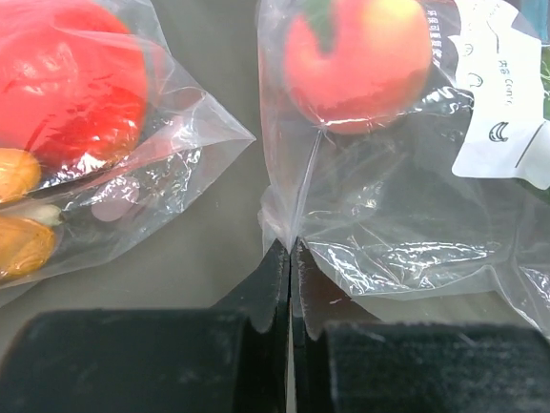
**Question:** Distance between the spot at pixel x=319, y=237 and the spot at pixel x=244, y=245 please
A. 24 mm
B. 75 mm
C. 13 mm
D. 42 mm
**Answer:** D

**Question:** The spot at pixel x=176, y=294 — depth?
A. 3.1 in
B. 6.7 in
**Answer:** B

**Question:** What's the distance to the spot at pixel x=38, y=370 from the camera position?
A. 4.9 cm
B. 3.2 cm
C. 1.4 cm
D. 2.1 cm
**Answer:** B

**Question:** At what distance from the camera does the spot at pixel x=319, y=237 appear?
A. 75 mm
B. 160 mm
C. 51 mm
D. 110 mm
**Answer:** B

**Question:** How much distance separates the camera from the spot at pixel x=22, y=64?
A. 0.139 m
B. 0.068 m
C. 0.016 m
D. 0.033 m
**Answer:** A

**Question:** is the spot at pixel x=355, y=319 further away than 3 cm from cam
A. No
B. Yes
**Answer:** B

